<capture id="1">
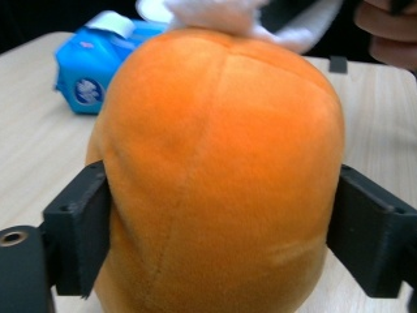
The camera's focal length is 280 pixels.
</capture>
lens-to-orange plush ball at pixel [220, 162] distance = 6.5 cm
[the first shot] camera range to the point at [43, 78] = 37.7 cm
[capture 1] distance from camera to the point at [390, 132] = 26.7 cm
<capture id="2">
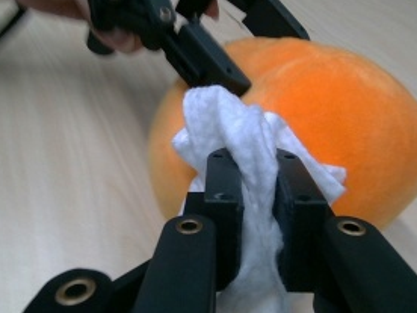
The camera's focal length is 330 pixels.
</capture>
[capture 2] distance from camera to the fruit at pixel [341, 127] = 11.1 cm
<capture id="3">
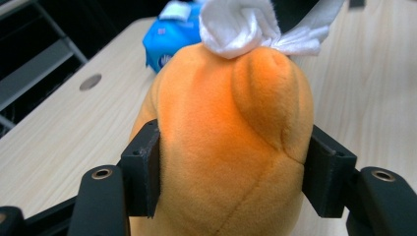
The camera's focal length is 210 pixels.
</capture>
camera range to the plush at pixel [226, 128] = 7.3 cm
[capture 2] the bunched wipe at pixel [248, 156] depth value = 9.0 cm
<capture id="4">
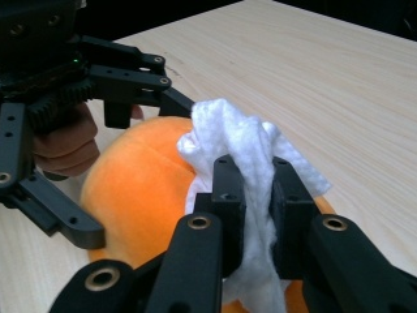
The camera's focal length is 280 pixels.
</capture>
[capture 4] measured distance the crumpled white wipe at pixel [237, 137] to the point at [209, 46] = 42.5 cm
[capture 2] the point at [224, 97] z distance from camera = 10.5 cm
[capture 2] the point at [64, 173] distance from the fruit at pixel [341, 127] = 17.8 cm
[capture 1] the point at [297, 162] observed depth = 6.9 cm
